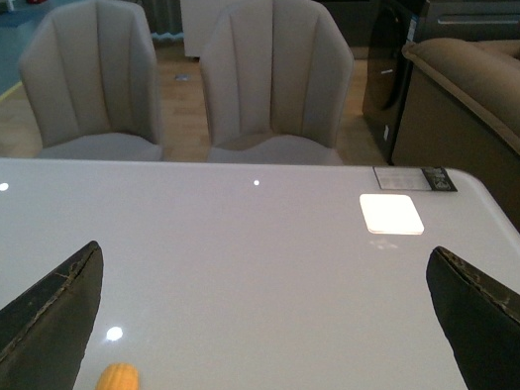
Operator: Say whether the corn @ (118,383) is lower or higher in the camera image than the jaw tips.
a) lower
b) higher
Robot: a
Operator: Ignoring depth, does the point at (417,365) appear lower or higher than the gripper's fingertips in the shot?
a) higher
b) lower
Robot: b
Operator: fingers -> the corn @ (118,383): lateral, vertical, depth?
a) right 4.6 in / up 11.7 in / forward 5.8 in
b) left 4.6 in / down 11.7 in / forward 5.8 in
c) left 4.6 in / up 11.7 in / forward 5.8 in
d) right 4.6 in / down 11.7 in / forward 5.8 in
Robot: b
